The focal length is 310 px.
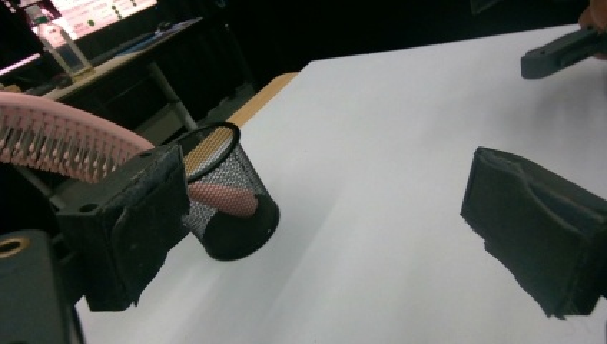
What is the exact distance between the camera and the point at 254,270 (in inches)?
10.67

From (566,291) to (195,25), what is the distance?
4.537 ft

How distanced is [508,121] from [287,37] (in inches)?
52.66

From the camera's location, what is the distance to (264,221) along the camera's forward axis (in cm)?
28.8

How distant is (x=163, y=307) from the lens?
274 mm

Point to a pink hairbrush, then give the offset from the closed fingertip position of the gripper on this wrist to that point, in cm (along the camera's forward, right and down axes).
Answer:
[57, 135], offset (5.3, -14.1, -2.2)

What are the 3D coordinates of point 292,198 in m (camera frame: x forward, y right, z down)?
(0.328, -0.011, 0.028)

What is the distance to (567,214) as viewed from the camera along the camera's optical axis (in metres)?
0.064

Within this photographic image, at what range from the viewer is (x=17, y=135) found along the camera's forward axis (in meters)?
0.162

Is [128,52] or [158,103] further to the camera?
[158,103]

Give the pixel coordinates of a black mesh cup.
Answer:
(228,197)

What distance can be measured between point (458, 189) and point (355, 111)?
0.657 feet

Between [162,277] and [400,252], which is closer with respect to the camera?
[400,252]

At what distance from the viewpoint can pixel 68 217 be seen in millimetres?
62

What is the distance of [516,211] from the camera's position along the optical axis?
7.6 centimetres

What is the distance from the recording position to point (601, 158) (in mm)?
236

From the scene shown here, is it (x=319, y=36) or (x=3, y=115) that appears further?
(x=319, y=36)

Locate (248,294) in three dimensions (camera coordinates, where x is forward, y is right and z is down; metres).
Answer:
(0.253, -0.045, 0.099)

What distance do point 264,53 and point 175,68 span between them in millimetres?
1005
